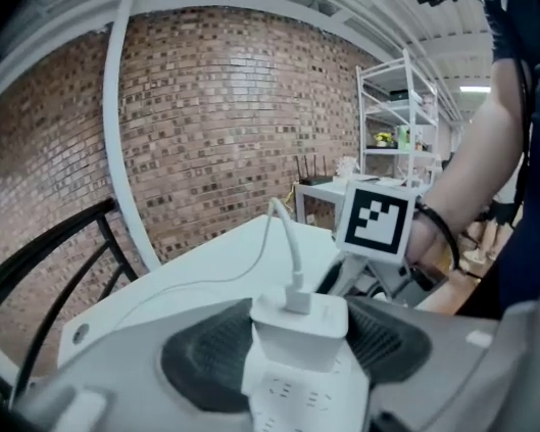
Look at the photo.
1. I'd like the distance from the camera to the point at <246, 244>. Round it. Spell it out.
forty-five centimetres
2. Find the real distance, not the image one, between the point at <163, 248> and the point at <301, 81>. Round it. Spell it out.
one hundred seventy-two centimetres
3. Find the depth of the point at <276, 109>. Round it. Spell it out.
one hundred six centimetres
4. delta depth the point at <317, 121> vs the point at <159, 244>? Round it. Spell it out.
nineteen centimetres
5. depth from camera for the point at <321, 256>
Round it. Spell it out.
thirty-four centimetres
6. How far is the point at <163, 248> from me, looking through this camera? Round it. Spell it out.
one hundred four centimetres
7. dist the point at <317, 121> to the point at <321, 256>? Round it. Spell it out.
one hundred thirty-two centimetres
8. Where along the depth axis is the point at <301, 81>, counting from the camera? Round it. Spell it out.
one hundred four centimetres
